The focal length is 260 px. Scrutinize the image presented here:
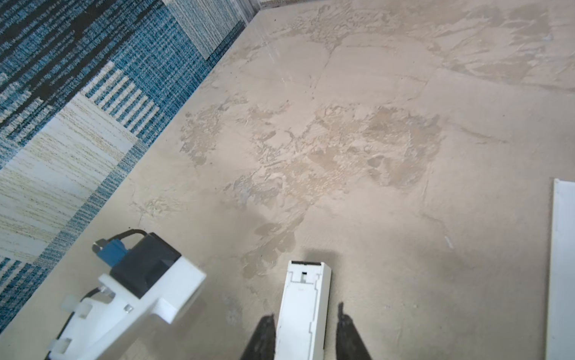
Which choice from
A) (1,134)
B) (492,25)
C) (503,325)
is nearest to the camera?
(503,325)

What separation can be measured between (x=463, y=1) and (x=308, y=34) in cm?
20.9

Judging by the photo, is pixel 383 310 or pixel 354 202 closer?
pixel 383 310

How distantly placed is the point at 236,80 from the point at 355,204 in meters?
0.31

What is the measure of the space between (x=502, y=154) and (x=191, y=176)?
336 mm

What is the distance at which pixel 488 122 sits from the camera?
20.1cm

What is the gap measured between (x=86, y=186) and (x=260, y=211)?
38.6 centimetres

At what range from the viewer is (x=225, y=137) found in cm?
36.5

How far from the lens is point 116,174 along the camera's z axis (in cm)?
50.6

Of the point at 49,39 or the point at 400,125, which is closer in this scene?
the point at 400,125

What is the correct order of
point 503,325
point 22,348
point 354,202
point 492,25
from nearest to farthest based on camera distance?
1. point 503,325
2. point 354,202
3. point 492,25
4. point 22,348

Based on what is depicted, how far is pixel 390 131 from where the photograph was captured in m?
0.24

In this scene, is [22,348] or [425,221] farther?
[22,348]

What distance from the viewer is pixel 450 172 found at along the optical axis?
7.68 inches

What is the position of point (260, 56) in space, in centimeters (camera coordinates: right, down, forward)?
(-4.3, -19.6, 44.5)

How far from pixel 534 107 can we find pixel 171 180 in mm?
402

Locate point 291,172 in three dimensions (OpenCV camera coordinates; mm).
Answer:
(6, -7, 273)

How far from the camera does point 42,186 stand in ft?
1.43

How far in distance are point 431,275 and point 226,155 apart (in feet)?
0.86

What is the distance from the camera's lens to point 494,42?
0.783 ft

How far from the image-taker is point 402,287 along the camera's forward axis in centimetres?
17.0

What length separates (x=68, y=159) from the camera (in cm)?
45.1

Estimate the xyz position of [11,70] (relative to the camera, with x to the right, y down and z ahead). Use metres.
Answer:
(-0.379, -0.140, 0.385)
